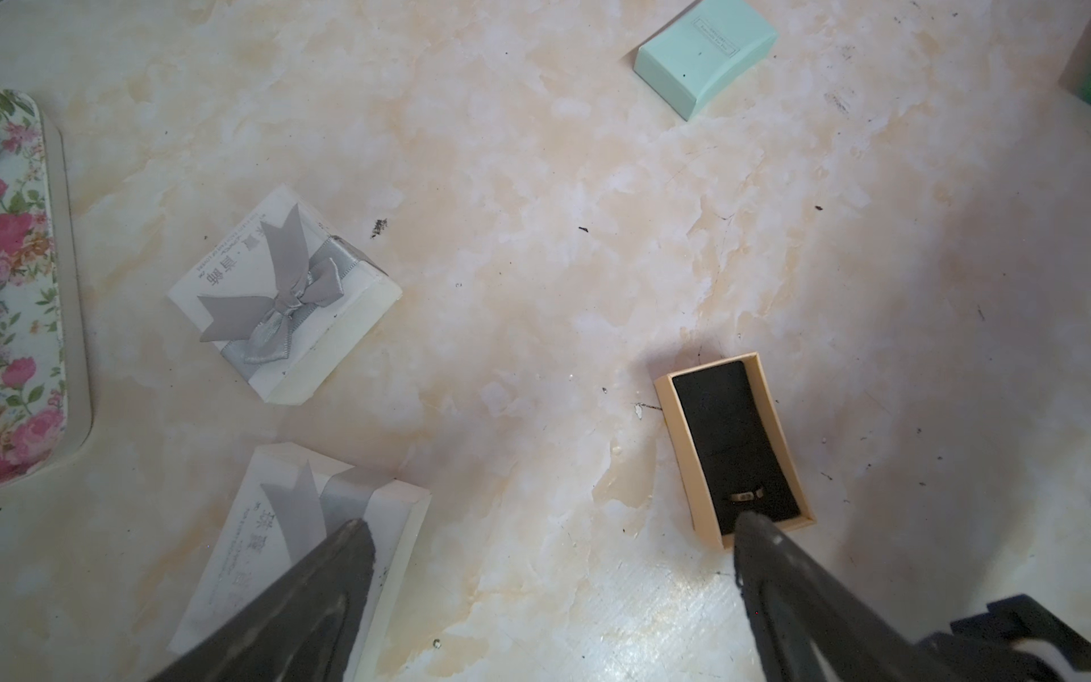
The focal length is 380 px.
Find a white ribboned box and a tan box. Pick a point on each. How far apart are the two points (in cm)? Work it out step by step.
White ribboned box: at (233, 271), depth ≈ 18.0 cm
Tan box: at (725, 429), depth ≈ 19.3 cm
Offset in the image plane ≈ 25.0 cm
Depth offset = 19.3 − 18.0 = 1.3 cm
Distance = √(offset in the image plane² + depth offset²) = √(25.0² + 1.3²) = 25.0 cm
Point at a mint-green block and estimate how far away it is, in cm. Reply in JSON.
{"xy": [721, 36], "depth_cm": 24.4}
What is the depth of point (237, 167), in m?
0.232
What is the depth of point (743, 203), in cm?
23.8
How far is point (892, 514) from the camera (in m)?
0.201
